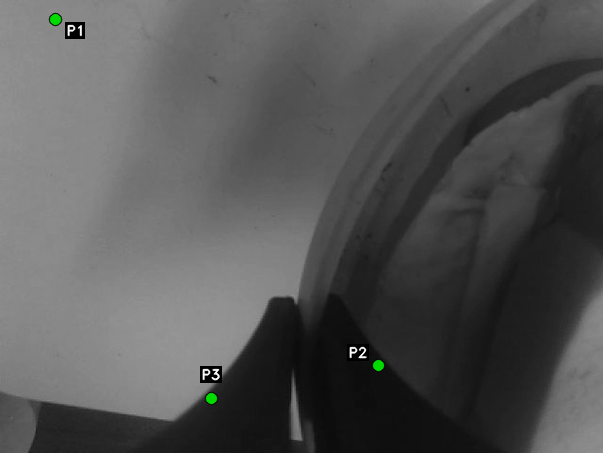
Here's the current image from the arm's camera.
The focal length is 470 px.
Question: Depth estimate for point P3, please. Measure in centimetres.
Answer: ~7.3 centimetres

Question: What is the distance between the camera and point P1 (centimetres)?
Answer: ~17.0 centimetres

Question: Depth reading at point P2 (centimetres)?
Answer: ~8.4 centimetres

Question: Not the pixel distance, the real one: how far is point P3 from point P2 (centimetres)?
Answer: ~3.0 centimetres

